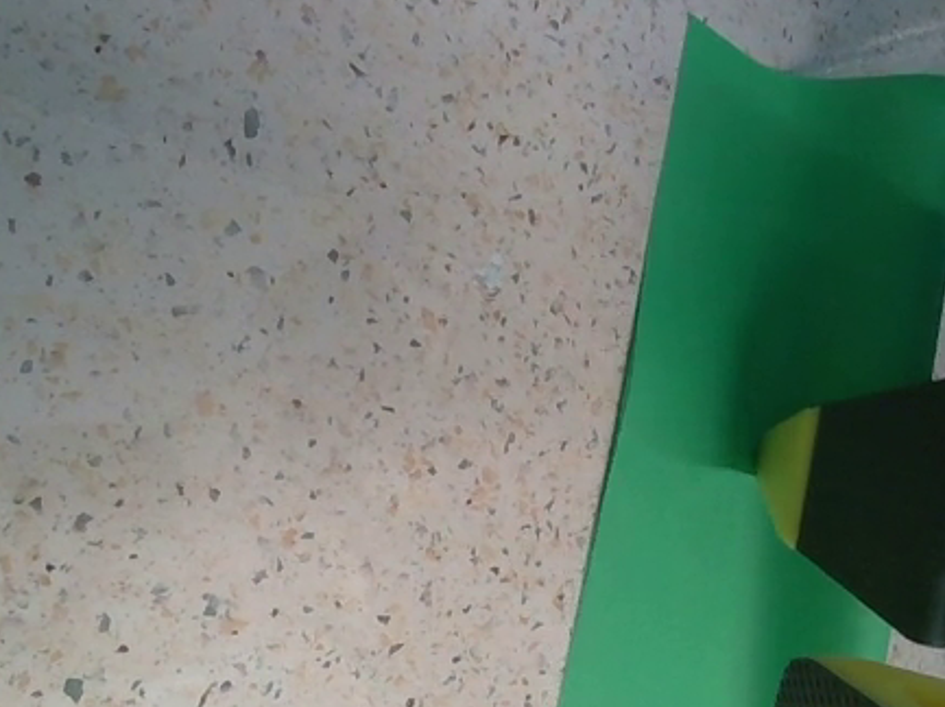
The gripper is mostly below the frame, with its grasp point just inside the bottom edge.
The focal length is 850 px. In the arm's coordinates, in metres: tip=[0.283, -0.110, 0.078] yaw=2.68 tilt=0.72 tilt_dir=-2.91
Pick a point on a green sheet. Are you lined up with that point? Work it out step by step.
Green sheet: pixel (795, 273)
Where the gripper would land, going straight down: (151, 562)
Offset right in the picture ~ 0.192 m
Offset up in the picture ~ 0.060 m
Picture right, in the arm's axes = (cos(yaw), sin(yaw)) = (cos(2.68), sin(2.68)) = (-0.895, 0.445)
Picture up, in the arm's axes = (-sin(yaw), cos(yaw)) = (-0.445, -0.895)
Move = offset right * picture right + offset up * picture up = 0.192 * (-0.895, 0.445) + 0.060 * (-0.445, -0.895) = (-0.199, 0.032) m
Target = tip + move = (0.283, -0.110) + (-0.199, 0.032) = (0.084, -0.078) m
Length of the move = sqrt((-0.199)**2 + 0.032**2) = 0.202 m
Lined up (within 0.02 m)? 0.202 >= 0.02, so no
